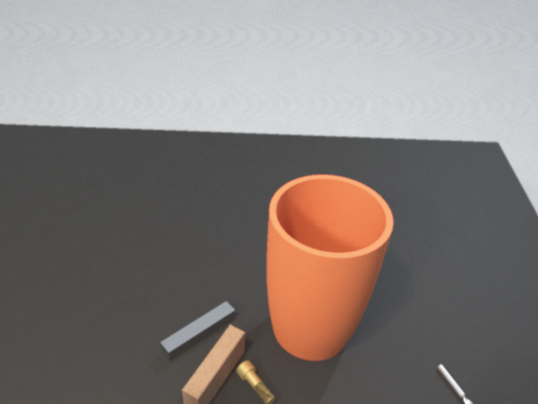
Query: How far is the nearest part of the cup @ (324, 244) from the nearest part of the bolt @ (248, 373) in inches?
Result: approximately 1 inch
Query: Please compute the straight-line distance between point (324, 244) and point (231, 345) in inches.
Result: approximately 4 inches
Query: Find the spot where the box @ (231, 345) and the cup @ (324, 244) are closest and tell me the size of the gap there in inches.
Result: approximately 1 inch
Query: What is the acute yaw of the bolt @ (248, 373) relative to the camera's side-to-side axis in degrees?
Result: approximately 52 deg
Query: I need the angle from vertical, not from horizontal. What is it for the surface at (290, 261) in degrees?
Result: approximately 0 deg
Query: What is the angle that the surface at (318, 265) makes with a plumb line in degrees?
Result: approximately 0 deg
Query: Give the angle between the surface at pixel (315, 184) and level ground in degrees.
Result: approximately 90 deg
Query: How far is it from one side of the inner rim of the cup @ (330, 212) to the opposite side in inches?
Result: approximately 3 inches
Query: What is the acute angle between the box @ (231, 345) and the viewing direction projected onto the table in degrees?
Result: approximately 26 deg
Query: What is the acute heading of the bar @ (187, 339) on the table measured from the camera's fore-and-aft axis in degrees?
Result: approximately 46 deg
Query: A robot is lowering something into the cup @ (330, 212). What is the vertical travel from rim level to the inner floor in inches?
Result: approximately 5 inches
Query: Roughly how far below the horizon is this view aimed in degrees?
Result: approximately 41 deg
